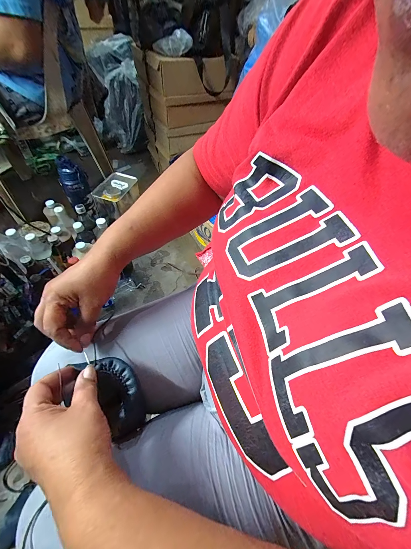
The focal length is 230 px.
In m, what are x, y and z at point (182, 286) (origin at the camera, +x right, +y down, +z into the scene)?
(-0.088, 0.045, 0.885)

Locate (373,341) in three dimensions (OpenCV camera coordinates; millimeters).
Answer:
(84, 34, 116)

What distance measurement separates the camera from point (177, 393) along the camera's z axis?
349 millimetres

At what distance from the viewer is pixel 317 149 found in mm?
160

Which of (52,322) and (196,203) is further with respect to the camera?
(196,203)

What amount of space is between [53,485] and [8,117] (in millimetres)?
882

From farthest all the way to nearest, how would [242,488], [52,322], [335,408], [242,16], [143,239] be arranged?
[242,16]
[143,239]
[52,322]
[242,488]
[335,408]

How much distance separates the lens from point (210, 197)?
336mm

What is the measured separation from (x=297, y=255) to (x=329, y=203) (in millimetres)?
40

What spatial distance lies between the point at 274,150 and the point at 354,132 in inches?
2.05

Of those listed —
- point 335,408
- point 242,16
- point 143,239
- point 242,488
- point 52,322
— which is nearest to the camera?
point 335,408

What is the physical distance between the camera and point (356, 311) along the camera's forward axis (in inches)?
4.95

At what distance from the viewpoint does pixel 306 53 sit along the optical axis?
6.22 inches

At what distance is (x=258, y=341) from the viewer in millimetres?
164

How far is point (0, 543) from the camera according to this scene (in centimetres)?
48.1

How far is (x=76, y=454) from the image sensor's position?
17.8cm

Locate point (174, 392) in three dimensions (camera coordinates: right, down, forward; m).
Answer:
(-0.047, 0.178, 0.350)

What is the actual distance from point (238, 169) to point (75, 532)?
290 mm

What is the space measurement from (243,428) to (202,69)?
108.3cm

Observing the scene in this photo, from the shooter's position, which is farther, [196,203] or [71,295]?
[196,203]

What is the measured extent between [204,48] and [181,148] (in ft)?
1.11

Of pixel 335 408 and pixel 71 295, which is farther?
pixel 71 295

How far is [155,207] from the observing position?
302 millimetres
